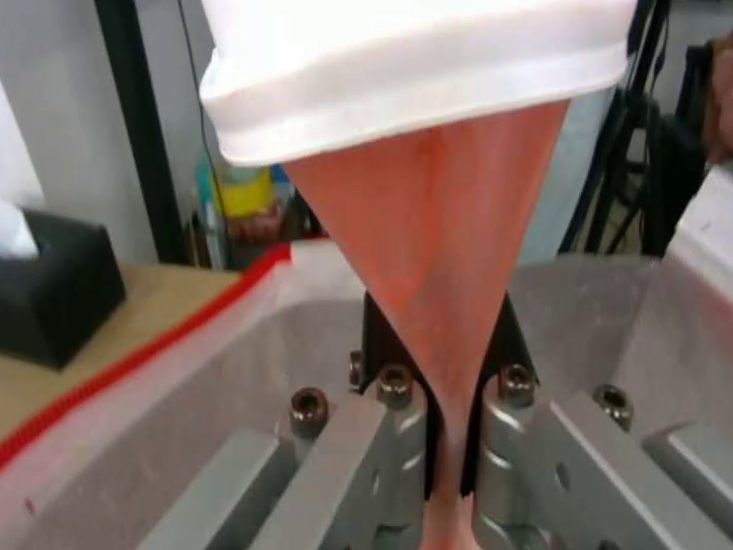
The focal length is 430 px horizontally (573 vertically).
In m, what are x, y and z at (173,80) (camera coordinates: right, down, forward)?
(-0.367, -0.280, 0.855)

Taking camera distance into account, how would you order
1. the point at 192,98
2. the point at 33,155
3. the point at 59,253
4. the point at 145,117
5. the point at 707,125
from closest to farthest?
the point at 59,253 → the point at 33,155 → the point at 145,117 → the point at 192,98 → the point at 707,125

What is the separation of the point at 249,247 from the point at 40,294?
1.272ft

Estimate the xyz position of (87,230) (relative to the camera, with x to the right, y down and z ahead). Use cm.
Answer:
(-36.9, -4.4, 59.8)

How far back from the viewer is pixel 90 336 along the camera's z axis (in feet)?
1.94

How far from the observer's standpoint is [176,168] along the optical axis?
87.3 cm

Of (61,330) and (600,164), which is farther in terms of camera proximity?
(600,164)

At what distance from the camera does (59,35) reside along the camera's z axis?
0.67 metres

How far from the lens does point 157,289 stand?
26.22 inches

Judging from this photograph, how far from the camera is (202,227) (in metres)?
0.91

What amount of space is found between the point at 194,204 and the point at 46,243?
36.8 cm

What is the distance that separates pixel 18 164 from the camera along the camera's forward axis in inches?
25.43

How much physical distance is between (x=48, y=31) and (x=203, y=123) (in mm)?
298

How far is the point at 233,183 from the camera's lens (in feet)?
2.81

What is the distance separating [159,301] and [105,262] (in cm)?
7.9

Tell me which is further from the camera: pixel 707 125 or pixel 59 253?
pixel 707 125

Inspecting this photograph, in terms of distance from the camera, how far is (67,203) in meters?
0.72

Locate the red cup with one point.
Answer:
(439, 251)
